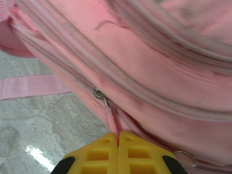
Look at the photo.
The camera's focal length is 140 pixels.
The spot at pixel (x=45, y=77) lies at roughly 0.17m from the camera.
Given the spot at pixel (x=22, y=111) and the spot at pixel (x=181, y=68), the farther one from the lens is the spot at pixel (x=22, y=111).
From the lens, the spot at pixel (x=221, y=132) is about 0.08m away.
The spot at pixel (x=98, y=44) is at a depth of 0.08m.
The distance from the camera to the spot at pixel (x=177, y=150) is 0.09m.
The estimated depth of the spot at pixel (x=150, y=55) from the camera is 0.07m.
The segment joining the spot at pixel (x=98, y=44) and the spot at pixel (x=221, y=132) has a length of 0.08m.
